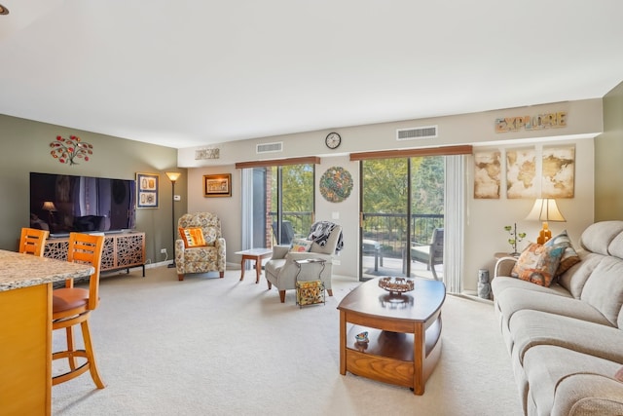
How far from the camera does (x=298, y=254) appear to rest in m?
3.93

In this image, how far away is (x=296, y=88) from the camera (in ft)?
10.5

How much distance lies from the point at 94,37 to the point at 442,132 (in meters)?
3.77

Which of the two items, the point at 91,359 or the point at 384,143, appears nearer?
the point at 91,359

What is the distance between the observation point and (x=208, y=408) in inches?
74.2

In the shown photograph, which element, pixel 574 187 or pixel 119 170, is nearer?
pixel 574 187

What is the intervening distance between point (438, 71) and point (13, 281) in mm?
3174

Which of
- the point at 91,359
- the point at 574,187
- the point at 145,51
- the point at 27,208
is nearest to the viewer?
the point at 91,359

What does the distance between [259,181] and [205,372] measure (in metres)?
4.10

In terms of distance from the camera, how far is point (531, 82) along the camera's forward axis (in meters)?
3.05

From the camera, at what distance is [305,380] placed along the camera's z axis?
7.17 feet

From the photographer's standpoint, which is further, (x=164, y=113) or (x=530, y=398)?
(x=164, y=113)

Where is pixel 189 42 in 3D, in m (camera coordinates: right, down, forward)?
(-0.88, -1.19, 2.32)

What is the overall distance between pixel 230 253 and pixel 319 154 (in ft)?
8.82

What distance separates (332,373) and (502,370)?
1222 mm

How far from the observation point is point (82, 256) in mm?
2127

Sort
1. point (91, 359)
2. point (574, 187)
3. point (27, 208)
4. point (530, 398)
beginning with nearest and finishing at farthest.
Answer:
point (530, 398)
point (91, 359)
point (574, 187)
point (27, 208)

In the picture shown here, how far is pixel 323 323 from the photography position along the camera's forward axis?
3.20 m

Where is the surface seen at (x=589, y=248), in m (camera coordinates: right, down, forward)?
(2.46, 0.36, 2.86)

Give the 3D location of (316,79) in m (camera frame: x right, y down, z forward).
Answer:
(0.05, -1.19, 2.99)

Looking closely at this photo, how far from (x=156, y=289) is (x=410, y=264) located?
11.9 feet

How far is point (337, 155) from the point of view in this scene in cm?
502

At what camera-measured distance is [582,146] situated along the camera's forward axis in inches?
145
